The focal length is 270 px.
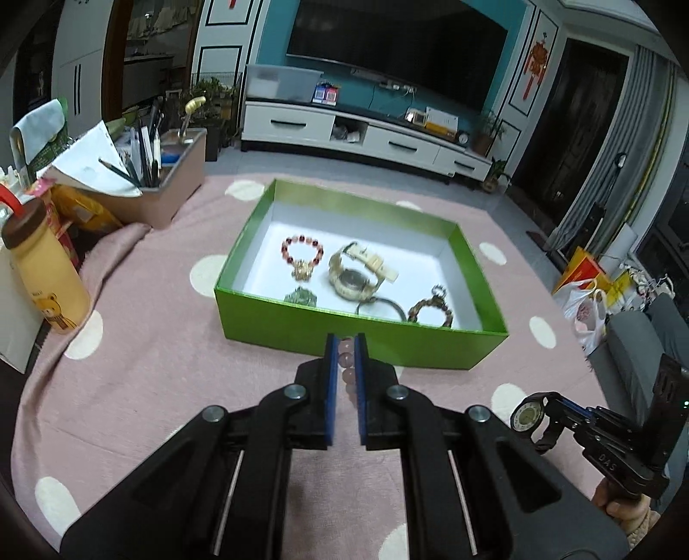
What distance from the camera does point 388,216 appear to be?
370 millimetres

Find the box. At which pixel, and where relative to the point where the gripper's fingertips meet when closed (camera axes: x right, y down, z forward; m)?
[402,344], offset (0.052, 0.030, 0.099)

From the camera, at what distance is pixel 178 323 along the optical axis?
23.0 centimetres

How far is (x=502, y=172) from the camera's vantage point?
2271 millimetres

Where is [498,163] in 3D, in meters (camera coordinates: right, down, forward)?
(1.539, -1.097, 2.171)

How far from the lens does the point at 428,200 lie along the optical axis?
0.58m

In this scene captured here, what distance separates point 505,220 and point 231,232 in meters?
2.27

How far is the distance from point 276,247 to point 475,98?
236.7 centimetres

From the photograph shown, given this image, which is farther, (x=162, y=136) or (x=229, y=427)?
(x=162, y=136)

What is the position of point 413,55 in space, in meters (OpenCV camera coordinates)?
(0.523, -1.646, 1.454)

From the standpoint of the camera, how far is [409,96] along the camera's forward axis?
1.75 meters

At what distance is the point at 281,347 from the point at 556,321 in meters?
0.50

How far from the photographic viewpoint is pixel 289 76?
131.0 centimetres

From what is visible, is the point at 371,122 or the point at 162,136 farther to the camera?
the point at 371,122

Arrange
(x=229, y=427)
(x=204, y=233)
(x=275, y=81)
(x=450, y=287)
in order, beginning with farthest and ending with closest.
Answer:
(x=275, y=81), (x=450, y=287), (x=204, y=233), (x=229, y=427)

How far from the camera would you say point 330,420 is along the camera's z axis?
2.69 inches

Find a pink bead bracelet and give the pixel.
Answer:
(346, 364)

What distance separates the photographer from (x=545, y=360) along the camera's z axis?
1.021 ft

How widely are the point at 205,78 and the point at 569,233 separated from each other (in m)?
3.24
